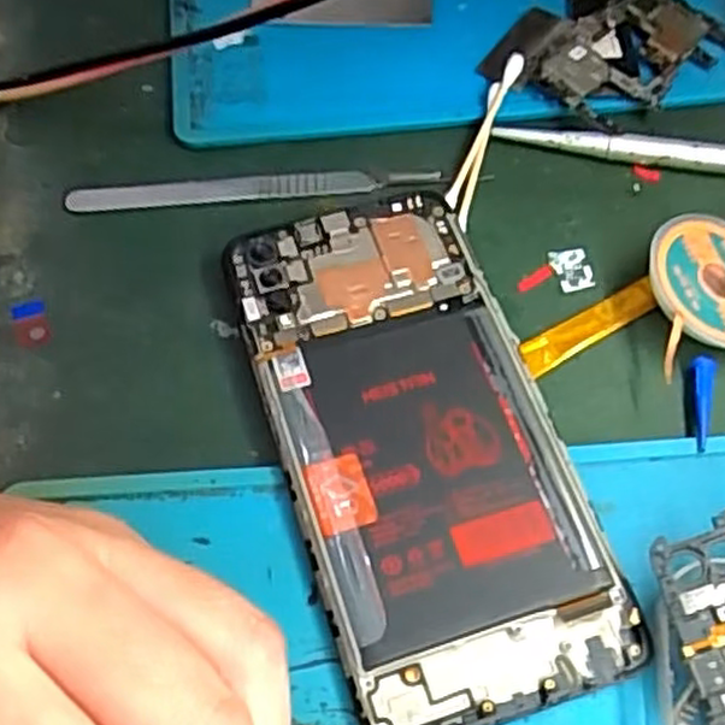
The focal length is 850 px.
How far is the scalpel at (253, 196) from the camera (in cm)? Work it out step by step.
Endpoints: (64, 203), (443, 176)
True size: about 12.4 cm
Size in the image = sqrt((443 - 64)^2 + (203 - 176)^2) = 380 px
Depth = focal length * true size / size in the image = 850 * 12.4 / 380 = 27.7 cm
